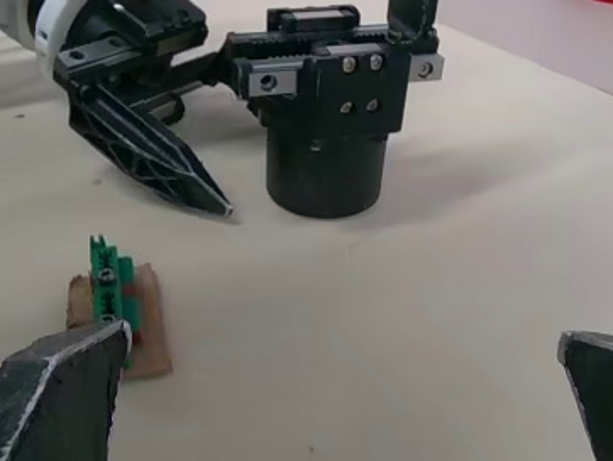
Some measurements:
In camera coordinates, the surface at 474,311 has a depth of 0.223 m.
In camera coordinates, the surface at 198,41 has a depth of 0.293 m.
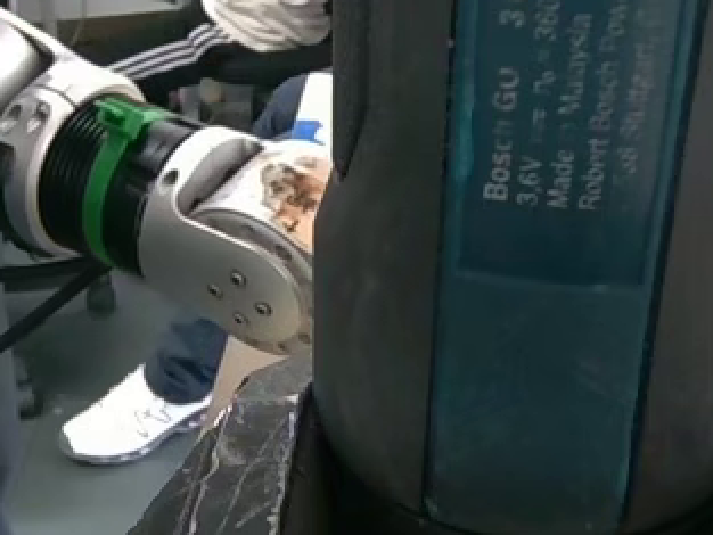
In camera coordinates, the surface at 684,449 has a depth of 0.066 m.
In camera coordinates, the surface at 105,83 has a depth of 0.303 m.
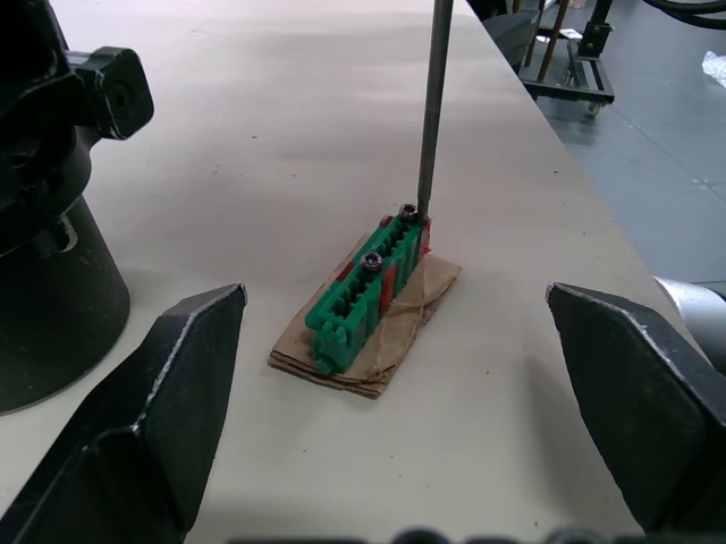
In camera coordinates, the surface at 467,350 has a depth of 0.109 m.
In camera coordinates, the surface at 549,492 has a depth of 0.086 m.
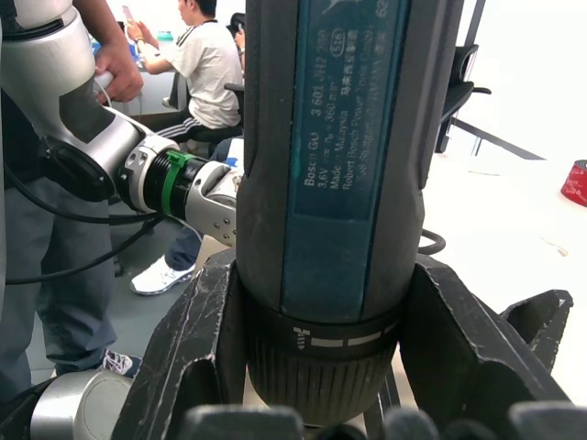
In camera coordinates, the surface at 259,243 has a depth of 0.066 m.
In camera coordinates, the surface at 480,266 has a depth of 0.372 m.
